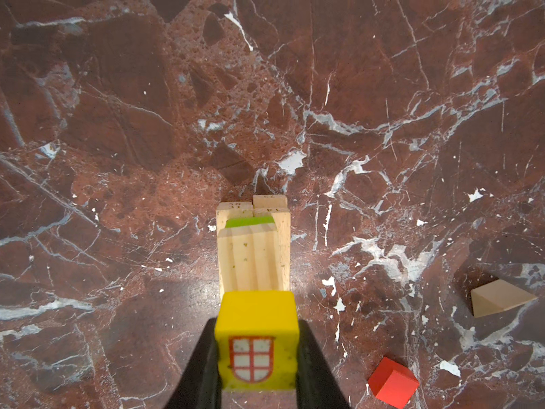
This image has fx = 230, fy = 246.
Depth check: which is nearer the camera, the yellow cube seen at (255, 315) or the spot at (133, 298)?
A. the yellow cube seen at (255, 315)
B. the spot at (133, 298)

A

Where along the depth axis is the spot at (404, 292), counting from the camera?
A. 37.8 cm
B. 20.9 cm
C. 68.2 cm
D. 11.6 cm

B

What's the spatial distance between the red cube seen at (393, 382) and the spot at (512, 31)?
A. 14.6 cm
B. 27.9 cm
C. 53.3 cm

B

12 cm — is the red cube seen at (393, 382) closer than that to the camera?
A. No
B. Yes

A

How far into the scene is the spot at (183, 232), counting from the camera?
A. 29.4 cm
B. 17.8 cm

B

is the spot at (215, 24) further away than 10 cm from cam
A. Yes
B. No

A

